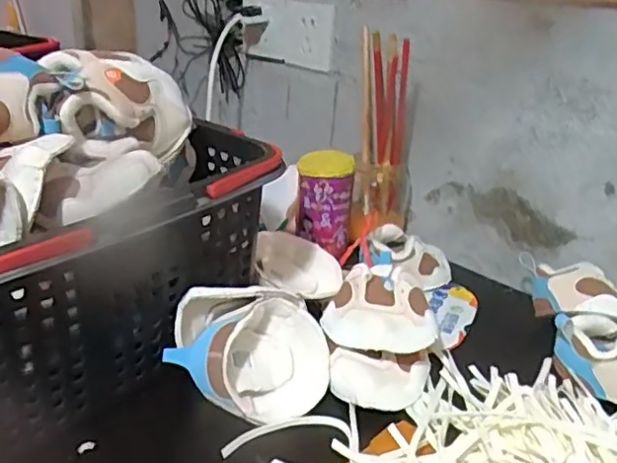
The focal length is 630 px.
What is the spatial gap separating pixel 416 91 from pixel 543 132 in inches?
6.21

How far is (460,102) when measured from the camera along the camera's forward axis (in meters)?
0.730

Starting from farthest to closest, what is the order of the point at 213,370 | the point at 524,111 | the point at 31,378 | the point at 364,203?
1. the point at 364,203
2. the point at 524,111
3. the point at 213,370
4. the point at 31,378

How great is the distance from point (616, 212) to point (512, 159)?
119 mm

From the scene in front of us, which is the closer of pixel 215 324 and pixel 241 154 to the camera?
pixel 215 324

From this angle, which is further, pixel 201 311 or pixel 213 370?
pixel 201 311

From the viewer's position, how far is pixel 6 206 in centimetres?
40.8

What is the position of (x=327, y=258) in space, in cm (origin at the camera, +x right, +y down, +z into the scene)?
(2.1, 3.0, 70.4)

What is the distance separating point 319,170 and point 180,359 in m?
0.293

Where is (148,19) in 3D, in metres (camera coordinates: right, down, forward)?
(-0.282, -0.374, 1.108)

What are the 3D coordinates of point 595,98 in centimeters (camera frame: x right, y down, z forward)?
(28.6, -13.3, 64.6)

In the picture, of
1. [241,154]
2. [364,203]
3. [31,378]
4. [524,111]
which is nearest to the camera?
[31,378]

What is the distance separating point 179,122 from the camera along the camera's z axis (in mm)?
569

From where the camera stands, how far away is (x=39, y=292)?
0.423 m

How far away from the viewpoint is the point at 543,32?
0.658 meters

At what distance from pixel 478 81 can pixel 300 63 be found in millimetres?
309

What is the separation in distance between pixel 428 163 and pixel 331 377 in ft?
1.106

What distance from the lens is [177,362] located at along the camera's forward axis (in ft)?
1.710

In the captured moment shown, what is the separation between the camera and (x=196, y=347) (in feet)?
1.712

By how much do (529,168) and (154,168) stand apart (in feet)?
1.413

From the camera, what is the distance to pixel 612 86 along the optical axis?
0.632 metres

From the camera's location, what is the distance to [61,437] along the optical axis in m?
0.480
